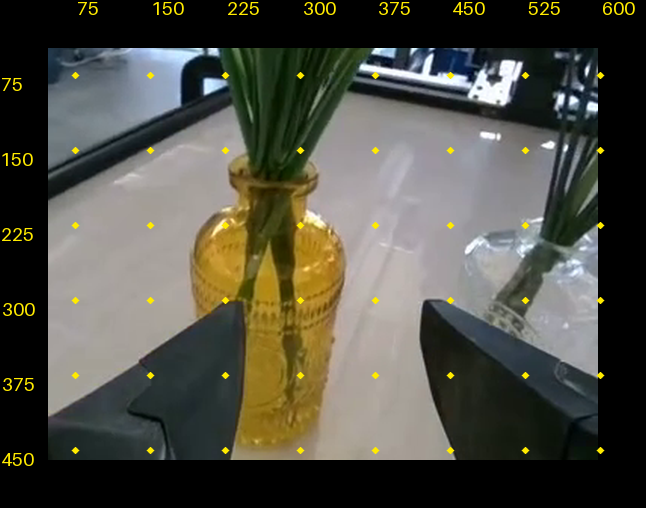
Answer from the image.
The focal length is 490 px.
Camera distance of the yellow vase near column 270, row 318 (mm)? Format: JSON {"result_mm": 187}
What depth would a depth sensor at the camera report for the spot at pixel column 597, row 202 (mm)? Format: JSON {"result_mm": 204}
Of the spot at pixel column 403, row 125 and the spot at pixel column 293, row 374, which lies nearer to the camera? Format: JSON {"result": "spot at pixel column 293, row 374"}
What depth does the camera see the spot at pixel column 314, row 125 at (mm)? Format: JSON {"result_mm": 154}
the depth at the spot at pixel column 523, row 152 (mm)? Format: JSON {"result_mm": 588}
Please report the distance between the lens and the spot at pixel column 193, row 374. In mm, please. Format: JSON {"result_mm": 71}
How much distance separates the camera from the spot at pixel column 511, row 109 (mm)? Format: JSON {"result_mm": 668}
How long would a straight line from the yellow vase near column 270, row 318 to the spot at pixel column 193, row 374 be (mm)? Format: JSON {"result_mm": 117}
